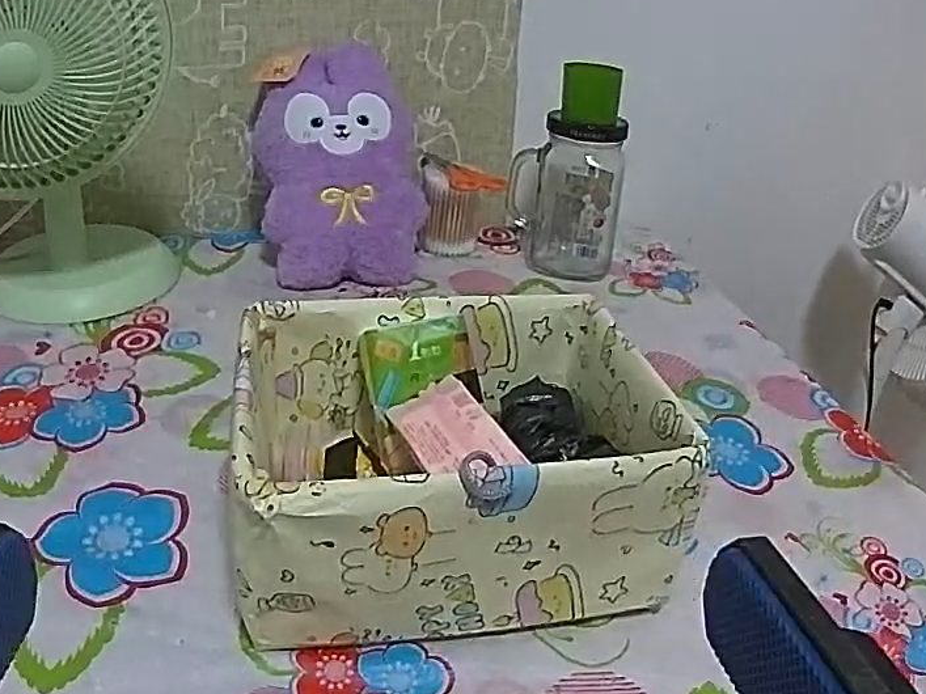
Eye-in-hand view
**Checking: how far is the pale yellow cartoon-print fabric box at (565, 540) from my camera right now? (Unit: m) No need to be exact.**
Approximately 0.32 meters.

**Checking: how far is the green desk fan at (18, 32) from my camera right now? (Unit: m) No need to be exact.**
Approximately 0.47 meters.

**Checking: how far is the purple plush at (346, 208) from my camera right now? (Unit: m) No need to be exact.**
Approximately 0.66 meters.

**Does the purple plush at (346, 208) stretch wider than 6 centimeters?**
Yes.

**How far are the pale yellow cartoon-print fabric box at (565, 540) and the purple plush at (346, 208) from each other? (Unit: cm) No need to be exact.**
Approximately 39 centimeters.

